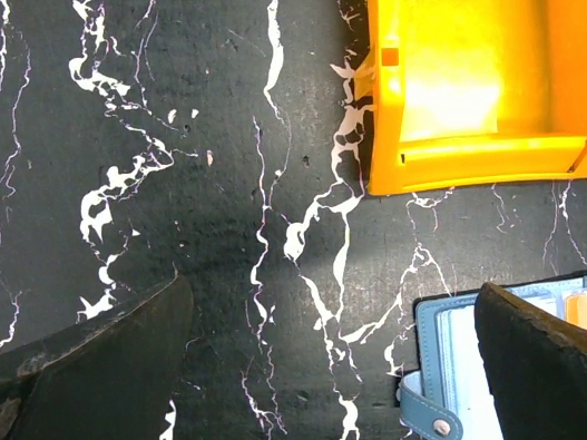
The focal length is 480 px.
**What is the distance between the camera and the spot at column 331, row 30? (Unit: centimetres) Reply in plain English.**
The z-distance from the camera to the spot at column 331, row 30 is 25.7 centimetres.

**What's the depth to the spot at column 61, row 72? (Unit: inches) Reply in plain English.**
The depth of the spot at column 61, row 72 is 10.2 inches.

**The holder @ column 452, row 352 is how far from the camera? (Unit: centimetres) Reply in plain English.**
The holder @ column 452, row 352 is at a depth of 26.6 centimetres.

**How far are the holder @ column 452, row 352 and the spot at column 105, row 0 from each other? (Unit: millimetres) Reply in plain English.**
The distance of the holder @ column 452, row 352 from the spot at column 105, row 0 is about 264 millimetres.

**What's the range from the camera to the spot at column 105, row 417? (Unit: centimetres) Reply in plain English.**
The spot at column 105, row 417 has a depth from the camera of 10.1 centimetres.

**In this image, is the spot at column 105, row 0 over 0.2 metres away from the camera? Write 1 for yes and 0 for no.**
1

